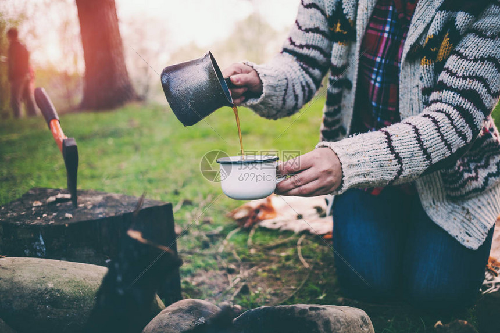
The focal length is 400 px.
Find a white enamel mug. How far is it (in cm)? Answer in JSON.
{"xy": [248, 176], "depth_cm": 59.9}
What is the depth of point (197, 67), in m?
0.647
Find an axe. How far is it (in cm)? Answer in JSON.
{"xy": [60, 140], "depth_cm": 79.9}
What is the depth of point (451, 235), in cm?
72.8
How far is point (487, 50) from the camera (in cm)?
60.6
